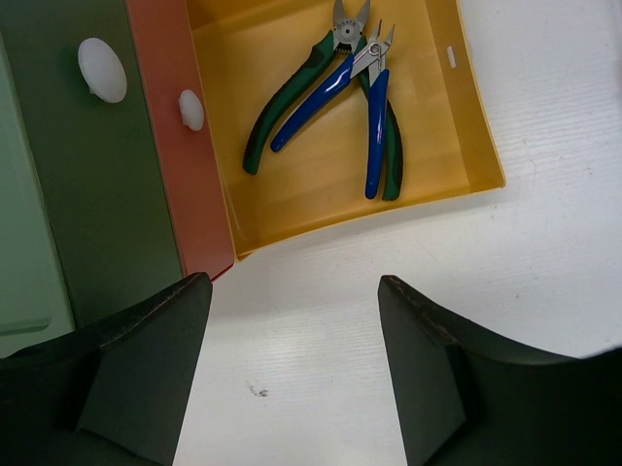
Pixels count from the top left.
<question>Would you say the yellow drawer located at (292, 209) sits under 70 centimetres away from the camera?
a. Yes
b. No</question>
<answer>a</answer>
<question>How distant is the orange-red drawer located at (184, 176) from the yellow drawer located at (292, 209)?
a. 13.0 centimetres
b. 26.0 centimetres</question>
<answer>a</answer>
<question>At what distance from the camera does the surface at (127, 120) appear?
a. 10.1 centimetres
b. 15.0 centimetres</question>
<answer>b</answer>
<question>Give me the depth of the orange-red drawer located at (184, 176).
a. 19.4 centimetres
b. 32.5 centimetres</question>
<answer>a</answer>
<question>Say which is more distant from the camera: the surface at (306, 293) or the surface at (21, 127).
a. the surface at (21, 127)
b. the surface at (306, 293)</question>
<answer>b</answer>
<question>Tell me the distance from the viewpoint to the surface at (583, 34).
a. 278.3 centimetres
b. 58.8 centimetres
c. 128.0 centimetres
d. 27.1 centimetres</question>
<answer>d</answer>
